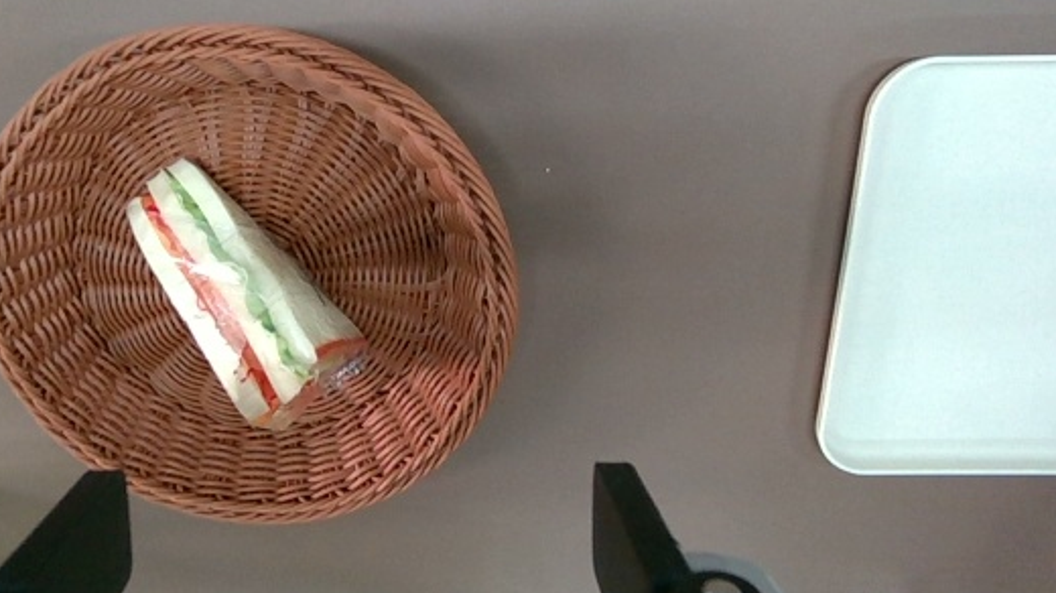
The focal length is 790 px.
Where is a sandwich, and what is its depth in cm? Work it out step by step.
Location: (242, 293)
Opposite edges: (186, 328), (283, 250)
Span in the image = √((283 − 186)² + (328 − 250)²) = 124 px
True span ≈ 6.2 cm
Depth = focal length × true span ÷ span in the image = 790 × 6.2 ÷ 124 = 39.5 cm
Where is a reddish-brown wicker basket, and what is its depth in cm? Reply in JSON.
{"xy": [429, 198], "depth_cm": 44.5}
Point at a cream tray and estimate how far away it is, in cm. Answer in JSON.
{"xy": [955, 281], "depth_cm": 46.2}
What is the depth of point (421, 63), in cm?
43.9
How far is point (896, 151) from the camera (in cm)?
44.1
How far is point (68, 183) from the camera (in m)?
0.44
